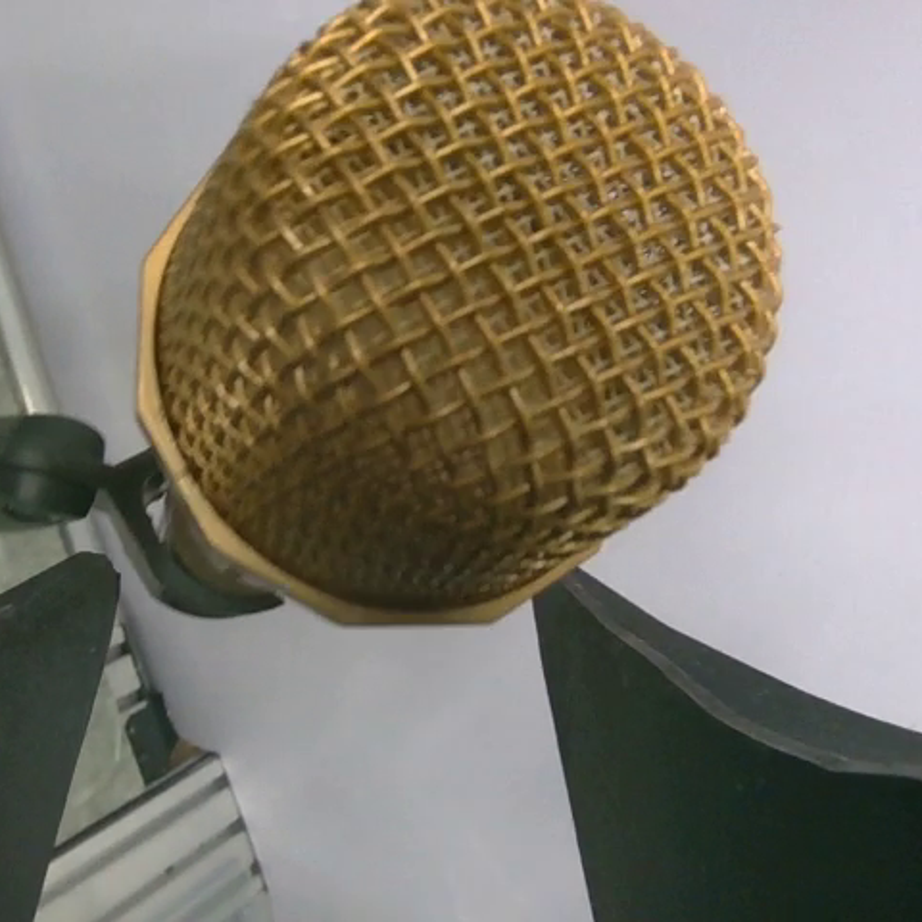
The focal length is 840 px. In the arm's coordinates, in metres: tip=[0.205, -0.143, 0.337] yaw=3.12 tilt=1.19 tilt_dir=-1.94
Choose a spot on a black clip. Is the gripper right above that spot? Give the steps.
Black clip: pixel (166, 548)
Going straight down, the gripper lands at: (217, 568)
Gap right in the image ≈ -0.013 m
Gap up in the image ≈ 0.004 m
Image right, in the arm's axes = (cos(yaw), sin(yaw)) = (cos(3.12), sin(3.12)) = (-1.000, 0.022)
Image up, in the arm's axes = (-sin(yaw), cos(yaw)) = (-0.022, -1.000)
Move = gap right × image right + gap up × image up = -0.013 × (-1.000, 0.022) + 0.004 × (-0.022, -1.000) = (0.013, -0.004) m
Target = tip + move = (0.205, -0.143) + (0.013, -0.004) = (0.218, -0.147) m
Length of the move = √(0.013² + (-0.004)²) = 0.014 m
Lined up (within 0.02 m)? 0.014 < 0.02, so yes
